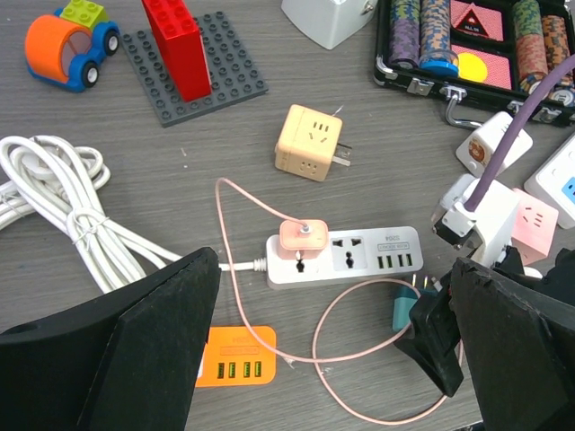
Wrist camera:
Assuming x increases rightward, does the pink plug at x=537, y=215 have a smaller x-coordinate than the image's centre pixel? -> no
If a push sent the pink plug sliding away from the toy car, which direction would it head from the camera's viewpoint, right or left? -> right
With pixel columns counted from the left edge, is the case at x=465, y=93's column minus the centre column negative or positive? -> positive
